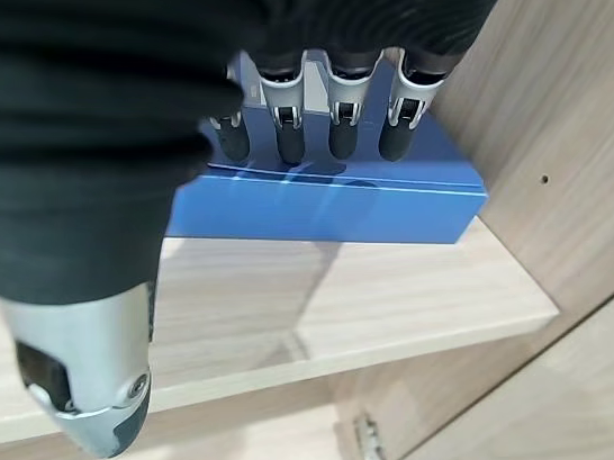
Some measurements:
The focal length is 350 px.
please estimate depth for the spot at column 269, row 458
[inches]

about 15.6 in

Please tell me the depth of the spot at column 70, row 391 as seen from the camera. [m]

about 0.066 m

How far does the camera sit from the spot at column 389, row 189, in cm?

about 19.9 cm

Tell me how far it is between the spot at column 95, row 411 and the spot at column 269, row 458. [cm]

about 39.1 cm

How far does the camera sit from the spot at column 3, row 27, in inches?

about 1.6 in

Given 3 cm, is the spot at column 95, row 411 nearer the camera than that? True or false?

false

